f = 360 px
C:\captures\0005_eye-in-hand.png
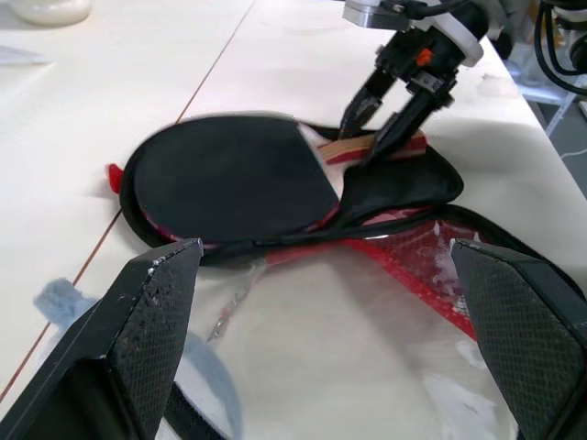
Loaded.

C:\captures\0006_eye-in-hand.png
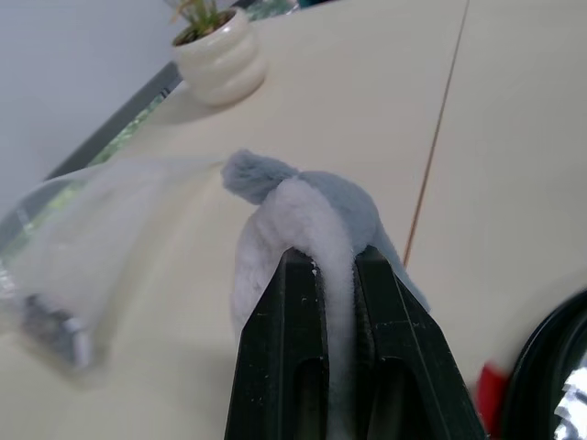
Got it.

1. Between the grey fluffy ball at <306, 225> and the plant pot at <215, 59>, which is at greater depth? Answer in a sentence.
Of the grey fluffy ball at <306, 225> and the plant pot at <215, 59>, the more distant from the viewpoint is the plant pot.
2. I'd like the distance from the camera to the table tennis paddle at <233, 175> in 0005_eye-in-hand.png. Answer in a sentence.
The depth of the table tennis paddle at <233, 175> in 0005_eye-in-hand.png is 30.2 centimetres.
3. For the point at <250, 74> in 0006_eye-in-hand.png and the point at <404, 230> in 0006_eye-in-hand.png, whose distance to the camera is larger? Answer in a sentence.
Given the point at <250, 74> in 0006_eye-in-hand.png and the point at <404, 230> in 0006_eye-in-hand.png, the farther one from the lens is the point at <250, 74> in 0006_eye-in-hand.png.
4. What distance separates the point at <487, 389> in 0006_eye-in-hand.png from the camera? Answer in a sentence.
The point at <487, 389> in 0006_eye-in-hand.png is at a depth of 14.0 centimetres.
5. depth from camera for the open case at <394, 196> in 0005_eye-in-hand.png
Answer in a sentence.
Judging by eye, the open case at <394, 196> in 0005_eye-in-hand.png is 29.4 centimetres from the camera.
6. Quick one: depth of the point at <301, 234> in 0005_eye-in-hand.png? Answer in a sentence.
The distance between the lens and the point at <301, 234> in 0005_eye-in-hand.png is 25.7 centimetres.
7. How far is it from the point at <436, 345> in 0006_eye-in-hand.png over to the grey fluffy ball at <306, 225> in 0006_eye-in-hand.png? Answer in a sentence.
distance from the point at <436, 345> in 0006_eye-in-hand.png to the grey fluffy ball at <306, 225> in 0006_eye-in-hand.png is roughly 3.6 centimetres
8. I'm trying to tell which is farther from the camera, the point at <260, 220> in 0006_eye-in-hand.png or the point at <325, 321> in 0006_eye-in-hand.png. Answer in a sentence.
Between the point at <260, 220> in 0006_eye-in-hand.png and the point at <325, 321> in 0006_eye-in-hand.png, the object deeper in the scene is the point at <260, 220> in 0006_eye-in-hand.png.
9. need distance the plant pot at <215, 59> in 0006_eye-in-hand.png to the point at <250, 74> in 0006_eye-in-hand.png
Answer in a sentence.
Going straight from the plant pot at <215, 59> in 0006_eye-in-hand.png to the point at <250, 74> in 0006_eye-in-hand.png covers 4.5 centimetres.
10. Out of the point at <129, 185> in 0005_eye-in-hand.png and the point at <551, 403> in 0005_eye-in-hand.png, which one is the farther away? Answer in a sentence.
Ranking the point at <129, 185> in 0005_eye-in-hand.png and the point at <551, 403> in 0005_eye-in-hand.png by depth, the farther comes out as the point at <129, 185> in 0005_eye-in-hand.png.
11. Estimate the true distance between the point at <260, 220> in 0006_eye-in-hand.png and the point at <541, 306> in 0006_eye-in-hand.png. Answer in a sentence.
The distance from the point at <260, 220> in 0006_eye-in-hand.png to the point at <541, 306> in 0006_eye-in-hand.png is 13.7 centimetres.
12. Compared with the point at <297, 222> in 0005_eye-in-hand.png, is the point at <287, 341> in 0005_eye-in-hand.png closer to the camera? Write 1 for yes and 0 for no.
1
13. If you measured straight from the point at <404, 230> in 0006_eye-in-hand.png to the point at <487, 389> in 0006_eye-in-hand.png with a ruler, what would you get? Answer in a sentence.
The actual distance between the point at <404, 230> in 0006_eye-in-hand.png and the point at <487, 389> in 0006_eye-in-hand.png is close to 9.8 centimetres.
